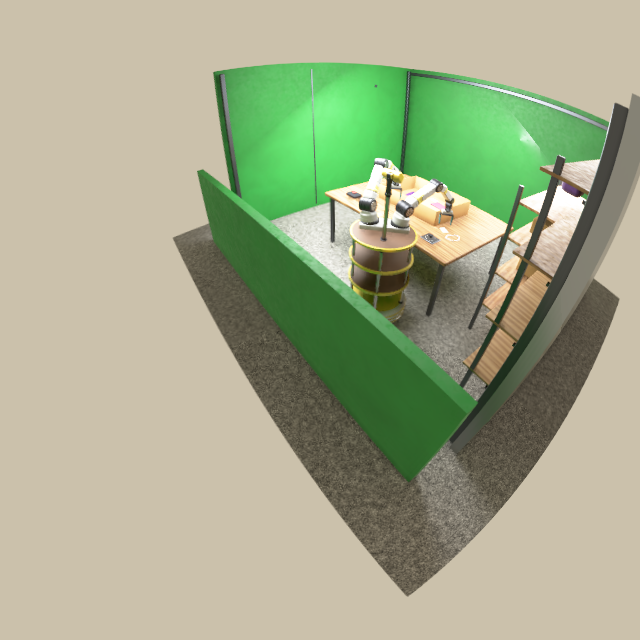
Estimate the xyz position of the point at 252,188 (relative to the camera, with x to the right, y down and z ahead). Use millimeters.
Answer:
(-959, -1868, 4027)

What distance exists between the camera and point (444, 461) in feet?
6.506

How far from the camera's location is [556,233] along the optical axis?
1.449 m

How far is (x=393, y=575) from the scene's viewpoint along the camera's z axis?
1441 mm

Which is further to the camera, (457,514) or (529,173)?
(529,173)

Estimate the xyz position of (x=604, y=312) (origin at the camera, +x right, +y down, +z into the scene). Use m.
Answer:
(3.969, -0.105, 2.990)

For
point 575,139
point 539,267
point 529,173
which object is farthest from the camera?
point 529,173

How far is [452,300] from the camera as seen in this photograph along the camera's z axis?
3.187 metres

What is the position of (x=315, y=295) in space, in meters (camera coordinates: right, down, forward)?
(-0.028, -0.152, 1.908)

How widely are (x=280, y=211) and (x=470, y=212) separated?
277.8 centimetres

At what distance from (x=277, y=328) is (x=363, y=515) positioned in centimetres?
185.9

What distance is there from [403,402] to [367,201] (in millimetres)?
1629

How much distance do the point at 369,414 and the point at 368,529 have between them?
80.2cm

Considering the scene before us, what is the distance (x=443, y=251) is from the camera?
2590 mm

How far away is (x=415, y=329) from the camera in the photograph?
290.7 cm

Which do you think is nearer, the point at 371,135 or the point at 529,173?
the point at 529,173

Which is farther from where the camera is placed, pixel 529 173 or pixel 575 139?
pixel 529 173

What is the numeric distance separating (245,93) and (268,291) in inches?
104.34

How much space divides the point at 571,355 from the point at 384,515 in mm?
2619

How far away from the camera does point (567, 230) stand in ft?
4.906

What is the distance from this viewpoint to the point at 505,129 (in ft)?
10.735

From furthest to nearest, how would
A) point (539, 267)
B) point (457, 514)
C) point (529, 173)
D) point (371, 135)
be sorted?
point (371, 135)
point (529, 173)
point (457, 514)
point (539, 267)

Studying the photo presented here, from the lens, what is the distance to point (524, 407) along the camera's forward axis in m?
2.219
